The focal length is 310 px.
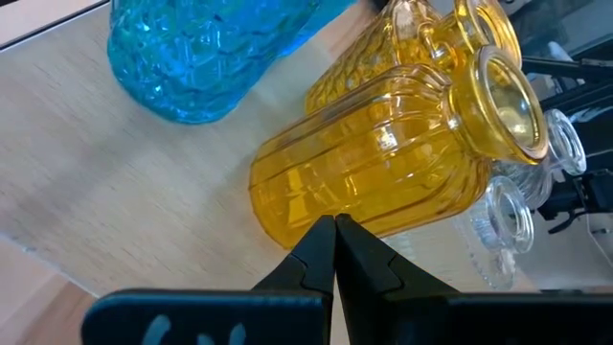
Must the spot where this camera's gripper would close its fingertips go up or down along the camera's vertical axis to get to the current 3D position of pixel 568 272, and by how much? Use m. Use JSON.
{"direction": "down", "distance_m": 0.883}

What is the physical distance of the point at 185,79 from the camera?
125 mm

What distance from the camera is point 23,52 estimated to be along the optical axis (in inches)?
4.57

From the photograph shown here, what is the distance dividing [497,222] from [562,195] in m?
0.76

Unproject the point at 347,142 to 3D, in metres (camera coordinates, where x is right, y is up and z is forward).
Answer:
(0.014, 0.012, 0.112)

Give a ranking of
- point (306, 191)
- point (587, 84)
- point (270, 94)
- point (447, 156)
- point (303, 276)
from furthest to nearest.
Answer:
point (587, 84) > point (270, 94) > point (306, 191) > point (447, 156) > point (303, 276)

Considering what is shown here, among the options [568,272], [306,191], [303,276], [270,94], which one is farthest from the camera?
[568,272]

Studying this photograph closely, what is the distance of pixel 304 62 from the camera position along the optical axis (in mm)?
204

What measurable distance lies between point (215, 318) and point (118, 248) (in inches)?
4.04

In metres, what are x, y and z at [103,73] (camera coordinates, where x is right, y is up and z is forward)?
(-0.087, 0.043, 0.131)

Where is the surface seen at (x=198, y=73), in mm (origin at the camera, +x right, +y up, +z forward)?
(-44, 41, 123)

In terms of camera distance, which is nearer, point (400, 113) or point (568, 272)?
point (400, 113)

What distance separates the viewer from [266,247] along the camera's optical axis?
0.15 metres

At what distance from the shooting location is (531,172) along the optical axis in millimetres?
157

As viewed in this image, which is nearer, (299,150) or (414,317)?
(414,317)

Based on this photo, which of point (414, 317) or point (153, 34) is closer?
point (414, 317)

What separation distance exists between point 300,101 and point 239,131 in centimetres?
4.8

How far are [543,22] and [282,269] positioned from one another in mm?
2728

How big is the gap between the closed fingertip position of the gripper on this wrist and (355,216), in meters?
0.01

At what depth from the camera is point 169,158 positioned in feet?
0.45

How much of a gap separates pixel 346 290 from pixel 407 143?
0.162ft

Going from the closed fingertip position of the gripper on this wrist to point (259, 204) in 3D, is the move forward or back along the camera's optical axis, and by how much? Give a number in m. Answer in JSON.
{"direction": "forward", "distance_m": 0.039}

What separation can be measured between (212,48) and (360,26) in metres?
0.48

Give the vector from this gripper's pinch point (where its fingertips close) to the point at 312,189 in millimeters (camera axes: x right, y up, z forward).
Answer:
(-8, 13, 17)

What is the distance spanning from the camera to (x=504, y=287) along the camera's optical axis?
0.462 feet

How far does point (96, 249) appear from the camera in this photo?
0.369 ft

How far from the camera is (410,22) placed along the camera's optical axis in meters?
0.14
